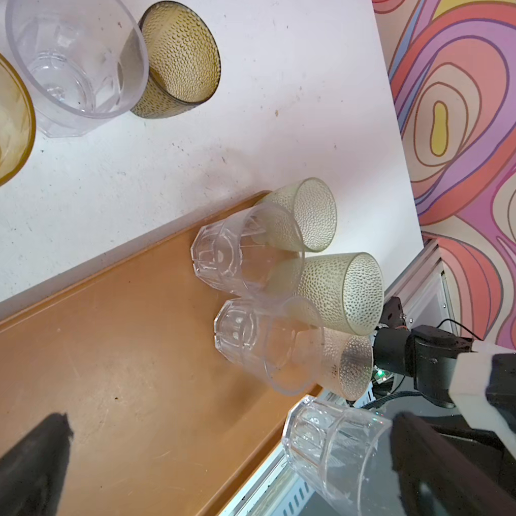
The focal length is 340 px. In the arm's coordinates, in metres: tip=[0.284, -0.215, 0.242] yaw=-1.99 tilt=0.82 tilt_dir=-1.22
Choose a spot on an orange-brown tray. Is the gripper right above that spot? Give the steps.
Orange-brown tray: pixel (109, 343)
Where the gripper would land: (53, 325)
Gap right in the image ≈ 0.045 m
Gap up in the image ≈ -0.019 m
Image right, in the arm's axes = (cos(yaw), sin(yaw)) = (cos(-1.99), sin(-1.99)) = (-0.407, -0.913)
Image up, in the arm's axes = (-sin(yaw), cos(yaw)) = (0.913, -0.407)
Move = gap right * image right + gap up * image up = 0.045 * (-0.407, -0.913) + (-0.019) * (0.913, -0.407) = (-0.036, -0.033) m
Target = tip + move = (0.284, -0.215) + (-0.036, -0.033) = (0.248, -0.248) m
Distance to move = sqrt((-0.036)^2 + (-0.033)^2) = 0.049 m
Lined up (within 0.02 m)? 0.049 >= 0.02, so no
